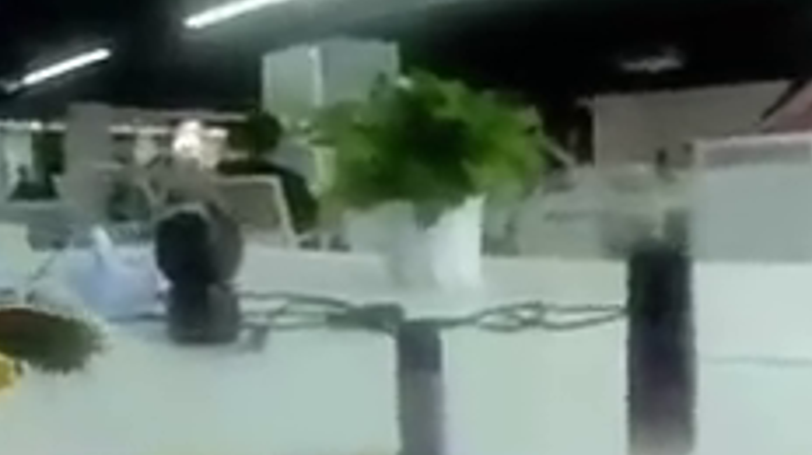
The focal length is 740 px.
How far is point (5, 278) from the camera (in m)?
0.97
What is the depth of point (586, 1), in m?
5.57
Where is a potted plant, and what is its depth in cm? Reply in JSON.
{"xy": [425, 148], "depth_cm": 100.8}
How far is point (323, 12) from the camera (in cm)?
534.6
